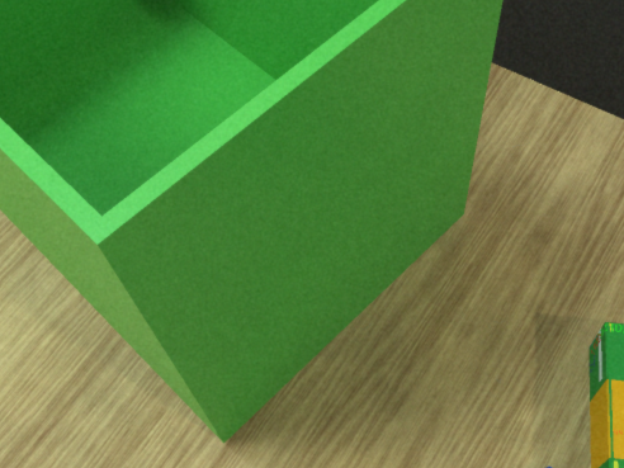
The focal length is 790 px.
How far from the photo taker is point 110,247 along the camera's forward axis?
244 mm

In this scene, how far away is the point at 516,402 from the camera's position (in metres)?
0.426

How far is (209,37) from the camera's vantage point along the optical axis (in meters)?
0.575

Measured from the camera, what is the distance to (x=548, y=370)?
17.08 inches

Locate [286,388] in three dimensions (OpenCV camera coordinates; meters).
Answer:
(-0.015, 0.087, 0.440)

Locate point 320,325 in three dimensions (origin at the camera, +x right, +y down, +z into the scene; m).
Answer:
(0.004, 0.049, 0.423)

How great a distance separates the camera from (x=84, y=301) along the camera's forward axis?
478 mm

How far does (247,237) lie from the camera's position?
0.996ft

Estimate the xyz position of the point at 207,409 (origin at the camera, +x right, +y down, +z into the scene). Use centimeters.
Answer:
(-5.0, 8.4, 38.0)

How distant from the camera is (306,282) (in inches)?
14.65

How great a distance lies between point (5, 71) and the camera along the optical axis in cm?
54.8

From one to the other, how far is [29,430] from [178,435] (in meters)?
0.083

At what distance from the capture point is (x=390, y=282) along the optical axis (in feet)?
1.525

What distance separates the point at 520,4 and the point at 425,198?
0.607 meters
